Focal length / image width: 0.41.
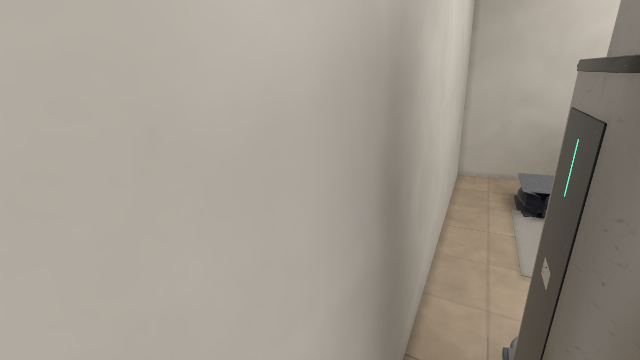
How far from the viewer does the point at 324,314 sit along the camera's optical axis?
1.160ft

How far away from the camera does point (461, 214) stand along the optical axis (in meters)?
1.866

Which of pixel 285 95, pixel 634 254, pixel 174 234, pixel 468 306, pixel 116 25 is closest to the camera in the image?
pixel 116 25

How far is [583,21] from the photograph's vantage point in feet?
6.103

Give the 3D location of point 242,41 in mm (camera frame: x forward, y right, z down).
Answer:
(190, -53, -95)

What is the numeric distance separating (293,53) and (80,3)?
152mm

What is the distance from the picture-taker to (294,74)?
244mm

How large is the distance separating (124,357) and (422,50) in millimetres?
773

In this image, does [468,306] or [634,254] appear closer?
[634,254]

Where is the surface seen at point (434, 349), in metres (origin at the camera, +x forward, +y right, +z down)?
(0.974, 0.403, 0.597)

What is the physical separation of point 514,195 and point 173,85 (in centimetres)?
247.0

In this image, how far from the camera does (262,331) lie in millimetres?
244

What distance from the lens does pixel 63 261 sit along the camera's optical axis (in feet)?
0.387

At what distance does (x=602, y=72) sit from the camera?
0.317 m

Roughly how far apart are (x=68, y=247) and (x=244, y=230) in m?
0.106

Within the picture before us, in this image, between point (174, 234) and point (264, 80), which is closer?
point (174, 234)

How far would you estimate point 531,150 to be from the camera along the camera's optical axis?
2236mm

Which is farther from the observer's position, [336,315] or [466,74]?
[466,74]

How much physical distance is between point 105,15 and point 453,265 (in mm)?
1559

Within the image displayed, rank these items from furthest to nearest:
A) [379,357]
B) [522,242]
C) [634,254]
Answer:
[522,242] → [379,357] → [634,254]

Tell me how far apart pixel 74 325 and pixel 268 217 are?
133 millimetres

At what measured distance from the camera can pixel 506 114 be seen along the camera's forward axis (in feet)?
7.346

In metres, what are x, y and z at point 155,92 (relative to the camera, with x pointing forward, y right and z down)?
(0.143, -0.085, -0.045)
